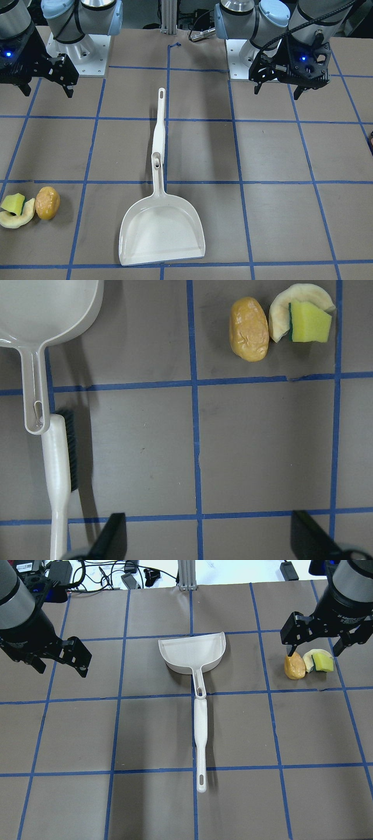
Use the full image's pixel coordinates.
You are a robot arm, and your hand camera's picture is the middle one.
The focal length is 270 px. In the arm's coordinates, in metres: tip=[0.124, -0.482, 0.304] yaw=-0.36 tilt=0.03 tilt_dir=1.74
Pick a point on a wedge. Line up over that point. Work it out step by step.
Wedge: at (310, 321)
Going straight down, the gripper lands at: (198, 440)
Offset right in the picture ≈ 0.162 m
Offset up in the picture ≈ 0.179 m
Picture right, in the arm's axes = (cos(yaw), sin(yaw)) = (cos(-0.36), sin(-0.36)) = (0.936, -0.352)
Picture up, in the arm's axes = (-sin(yaw), cos(yaw)) = (0.352, 0.936)
Move = offset right × picture right + offset up × picture up = 0.162 × (0.936, -0.352) + 0.179 × (0.352, 0.936) = (0.215, 0.111) m
New position = tip + move = (0.124, -0.482) + (0.215, 0.111) = (0.339, -0.371) m
Length of the move = √(0.215² + 0.111²) = 0.242 m
Lined up before the move (within 0.02 m)? 0.242 ≥ 0.02, so no
